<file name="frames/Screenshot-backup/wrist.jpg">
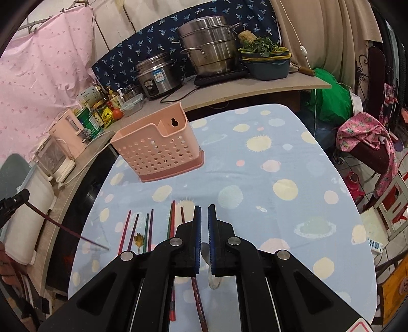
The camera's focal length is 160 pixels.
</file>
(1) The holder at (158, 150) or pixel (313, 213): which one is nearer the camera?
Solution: pixel (313, 213)
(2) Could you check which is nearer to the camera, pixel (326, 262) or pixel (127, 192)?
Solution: pixel (326, 262)
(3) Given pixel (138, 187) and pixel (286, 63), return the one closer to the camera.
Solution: pixel (138, 187)
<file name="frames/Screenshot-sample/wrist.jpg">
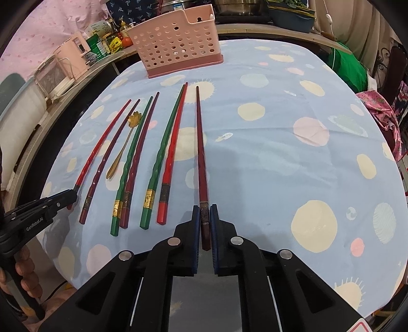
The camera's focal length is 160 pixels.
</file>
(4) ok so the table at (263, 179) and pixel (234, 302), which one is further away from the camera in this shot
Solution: table at (263, 179)
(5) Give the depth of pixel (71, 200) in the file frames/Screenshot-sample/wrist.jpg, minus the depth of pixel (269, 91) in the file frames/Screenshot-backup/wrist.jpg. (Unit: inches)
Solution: -14.4
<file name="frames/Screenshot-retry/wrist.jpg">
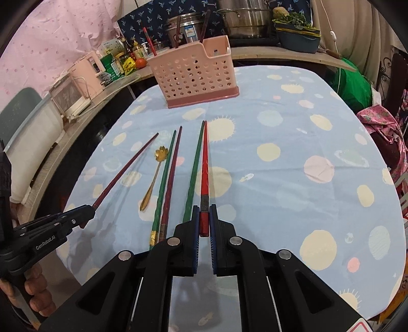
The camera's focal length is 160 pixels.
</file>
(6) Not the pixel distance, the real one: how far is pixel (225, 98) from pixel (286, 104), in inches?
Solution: 5.5
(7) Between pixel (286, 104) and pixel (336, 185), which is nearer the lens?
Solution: pixel (336, 185)
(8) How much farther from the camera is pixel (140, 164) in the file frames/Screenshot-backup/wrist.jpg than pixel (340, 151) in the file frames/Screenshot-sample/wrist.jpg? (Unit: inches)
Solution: 9.3
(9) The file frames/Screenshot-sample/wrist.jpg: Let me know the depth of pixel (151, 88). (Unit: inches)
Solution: 11.1
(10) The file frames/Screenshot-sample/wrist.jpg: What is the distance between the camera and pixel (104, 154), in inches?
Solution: 8.1
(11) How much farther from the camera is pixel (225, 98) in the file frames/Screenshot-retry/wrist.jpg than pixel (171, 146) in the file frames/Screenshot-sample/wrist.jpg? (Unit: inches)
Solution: 6.2
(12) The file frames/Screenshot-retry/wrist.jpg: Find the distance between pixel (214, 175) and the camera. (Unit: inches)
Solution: 8.6
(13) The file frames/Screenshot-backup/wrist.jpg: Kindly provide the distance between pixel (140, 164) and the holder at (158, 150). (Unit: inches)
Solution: 2.7
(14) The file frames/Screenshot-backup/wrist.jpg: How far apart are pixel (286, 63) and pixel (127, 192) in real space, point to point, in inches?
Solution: 31.0
